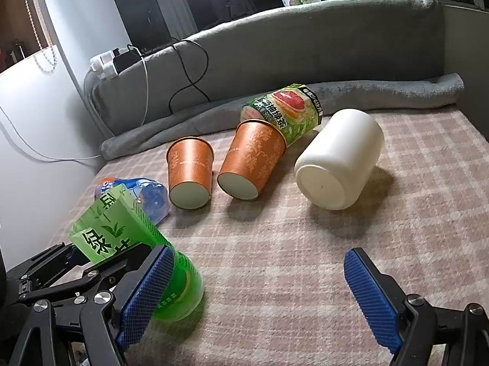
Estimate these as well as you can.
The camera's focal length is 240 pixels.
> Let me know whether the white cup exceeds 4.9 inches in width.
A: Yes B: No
B: No
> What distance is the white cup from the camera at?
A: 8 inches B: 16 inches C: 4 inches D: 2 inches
A: 8 inches
